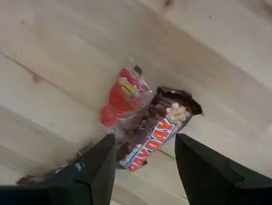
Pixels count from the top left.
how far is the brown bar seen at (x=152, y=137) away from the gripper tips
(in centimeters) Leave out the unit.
4.2
